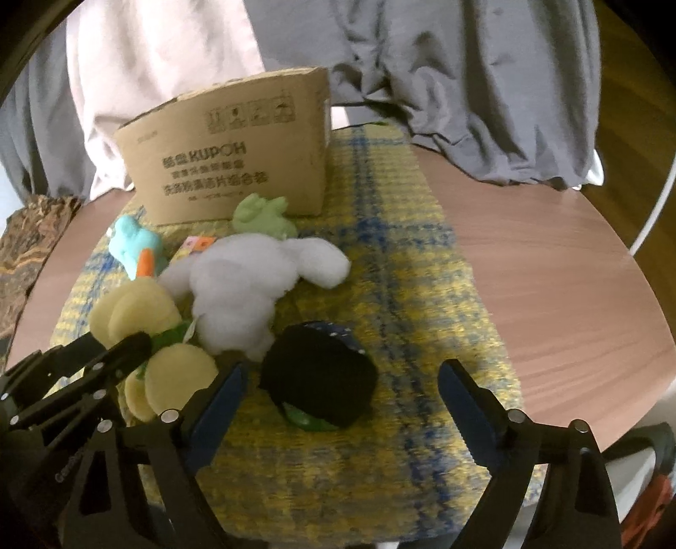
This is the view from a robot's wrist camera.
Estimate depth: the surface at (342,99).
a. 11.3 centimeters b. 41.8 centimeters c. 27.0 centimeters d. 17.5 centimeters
b
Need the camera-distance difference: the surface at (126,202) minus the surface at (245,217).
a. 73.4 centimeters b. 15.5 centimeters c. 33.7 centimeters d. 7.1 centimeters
b
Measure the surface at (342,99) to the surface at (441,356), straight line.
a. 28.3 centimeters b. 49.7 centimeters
b
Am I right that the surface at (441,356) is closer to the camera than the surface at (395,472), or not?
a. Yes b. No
b
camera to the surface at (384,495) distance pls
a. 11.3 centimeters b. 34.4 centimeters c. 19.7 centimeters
a
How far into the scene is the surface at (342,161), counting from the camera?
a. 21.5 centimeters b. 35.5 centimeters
b
